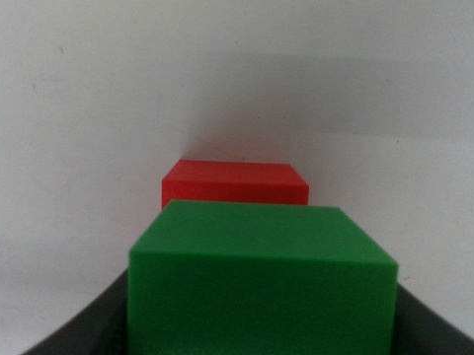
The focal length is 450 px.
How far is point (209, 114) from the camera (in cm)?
18.7
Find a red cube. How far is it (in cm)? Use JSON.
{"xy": [224, 181], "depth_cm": 14.9}
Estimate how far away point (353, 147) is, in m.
0.189
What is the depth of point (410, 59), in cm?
18.3
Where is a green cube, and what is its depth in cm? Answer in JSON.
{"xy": [264, 279], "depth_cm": 8.4}
